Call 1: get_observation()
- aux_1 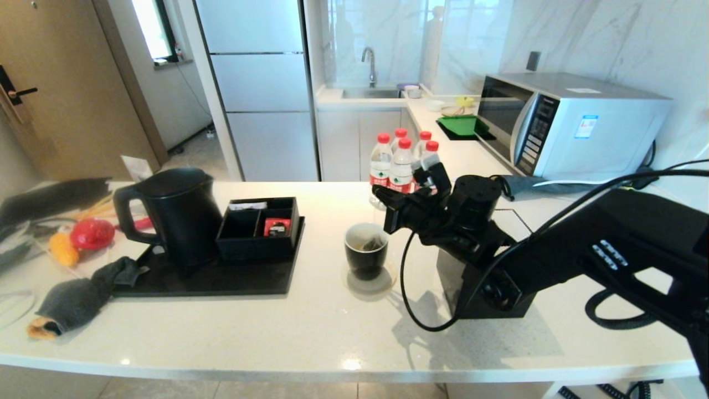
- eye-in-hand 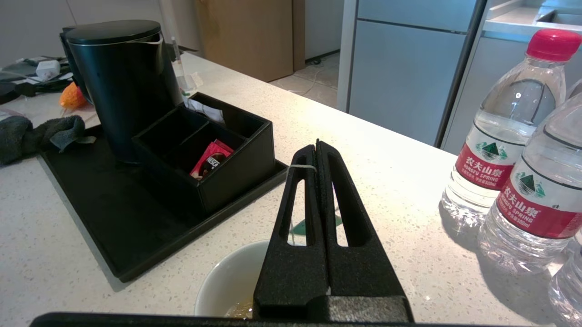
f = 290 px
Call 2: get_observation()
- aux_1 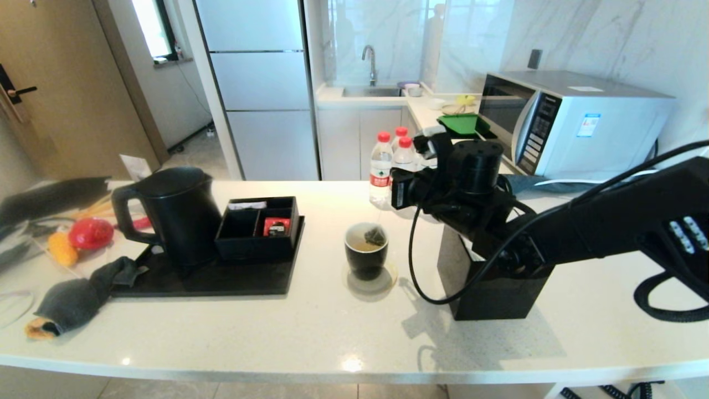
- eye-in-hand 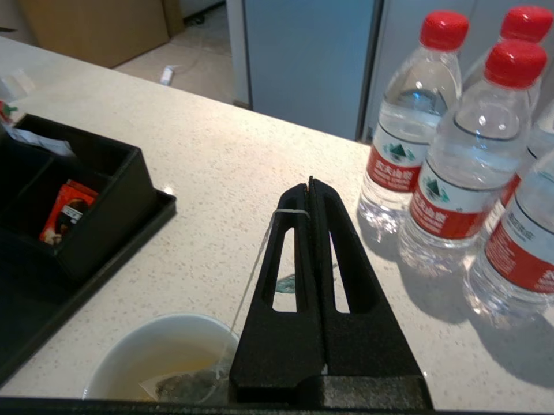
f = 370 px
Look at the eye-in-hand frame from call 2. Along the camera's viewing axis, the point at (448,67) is twenty-seven centimetres out.
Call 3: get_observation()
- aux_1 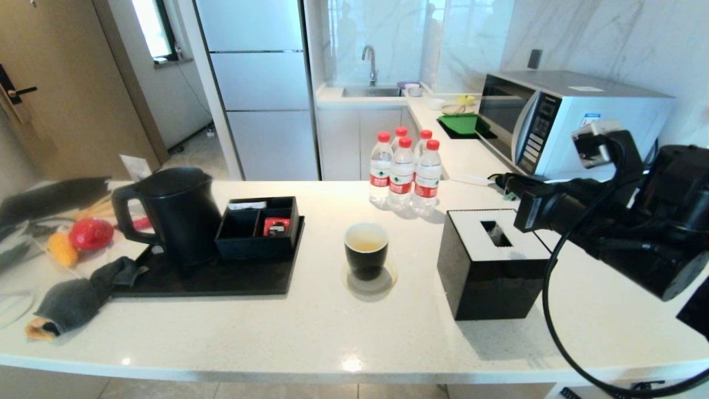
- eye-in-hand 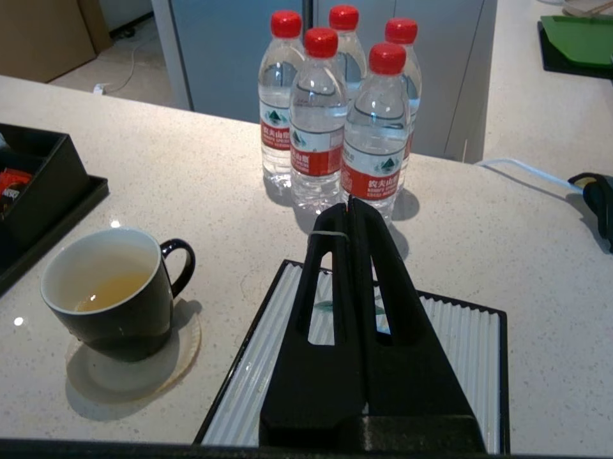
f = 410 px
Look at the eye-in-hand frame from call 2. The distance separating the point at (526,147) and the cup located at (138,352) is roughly twenty-eight centimetres.
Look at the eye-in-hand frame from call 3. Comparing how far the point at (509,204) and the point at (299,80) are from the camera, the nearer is the point at (299,80).
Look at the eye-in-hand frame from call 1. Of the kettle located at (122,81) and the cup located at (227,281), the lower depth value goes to the cup.
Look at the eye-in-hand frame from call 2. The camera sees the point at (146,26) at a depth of two hundred sixty-seven centimetres.
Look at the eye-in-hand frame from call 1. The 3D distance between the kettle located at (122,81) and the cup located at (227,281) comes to thirty-two centimetres.
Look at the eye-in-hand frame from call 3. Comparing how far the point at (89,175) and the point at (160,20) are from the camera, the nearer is the point at (89,175).
